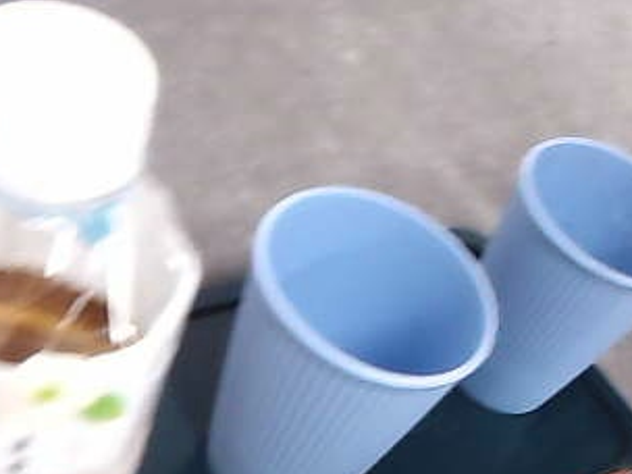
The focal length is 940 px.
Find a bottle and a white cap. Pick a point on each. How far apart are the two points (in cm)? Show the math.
Bottle: at (23, 265), depth ~ 16.7 cm
White cap: at (55, 84), depth ~ 15.2 cm
Difference in the image plane ~ 3.0 cm
Depth difference = 16.7 - 15.2 = 1.5 cm
Straight-line distance = sqrt(difference in the image plane**2 + depth difference**2) = sqrt(3.0**2 + 1.5**2) = 3.4 cm
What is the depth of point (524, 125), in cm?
61.2
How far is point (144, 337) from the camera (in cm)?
18.1
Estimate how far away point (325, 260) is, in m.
0.34
